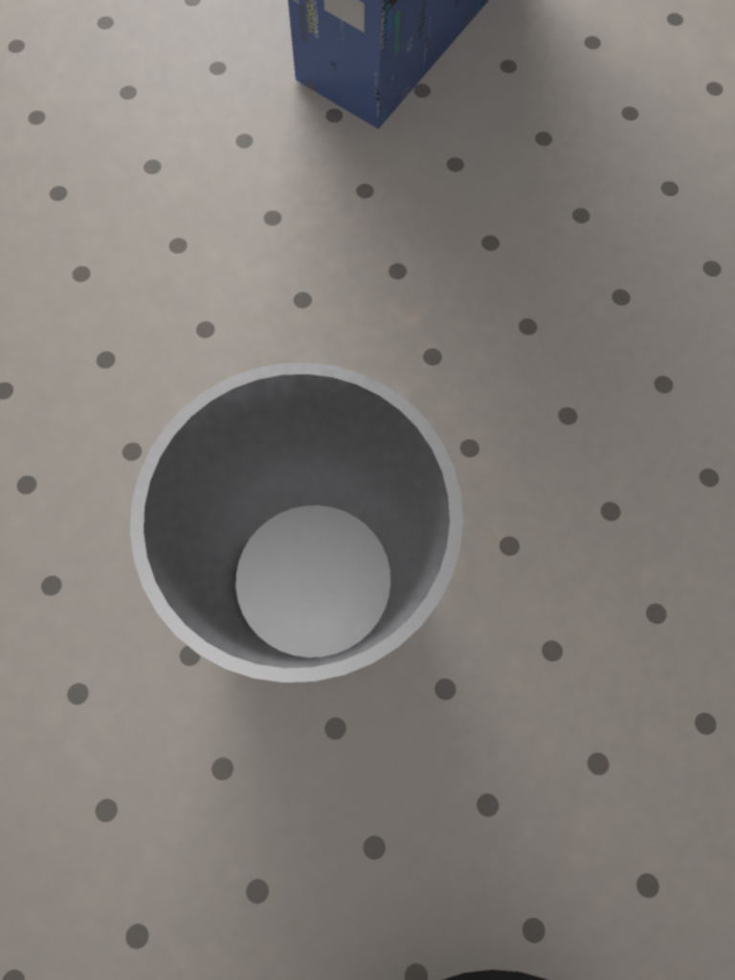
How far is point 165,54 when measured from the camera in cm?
33.6

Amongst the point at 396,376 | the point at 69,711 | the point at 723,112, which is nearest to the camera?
the point at 69,711

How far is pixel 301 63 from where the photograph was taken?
322mm

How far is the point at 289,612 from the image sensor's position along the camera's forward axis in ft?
0.881

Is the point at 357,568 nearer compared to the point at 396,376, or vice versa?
the point at 357,568

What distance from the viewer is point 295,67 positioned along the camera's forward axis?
326mm

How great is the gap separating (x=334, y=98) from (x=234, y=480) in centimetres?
16.3

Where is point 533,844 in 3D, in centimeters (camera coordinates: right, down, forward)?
(4.7, 10.0, 25.3)

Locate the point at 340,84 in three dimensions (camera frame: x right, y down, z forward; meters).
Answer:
(-0.010, -0.144, 0.318)

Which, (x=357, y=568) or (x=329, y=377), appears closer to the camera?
(x=329, y=377)

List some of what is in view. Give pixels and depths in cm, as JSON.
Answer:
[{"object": "cup", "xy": [296, 523], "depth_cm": 27.7}]

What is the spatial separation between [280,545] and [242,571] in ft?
0.046

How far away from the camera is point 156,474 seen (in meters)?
0.208

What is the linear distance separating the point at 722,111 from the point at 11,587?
11.73 inches

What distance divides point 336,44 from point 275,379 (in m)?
0.151

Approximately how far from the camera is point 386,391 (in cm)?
21.3

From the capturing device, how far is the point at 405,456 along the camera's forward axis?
22.5 centimetres

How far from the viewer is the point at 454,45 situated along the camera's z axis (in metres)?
0.338
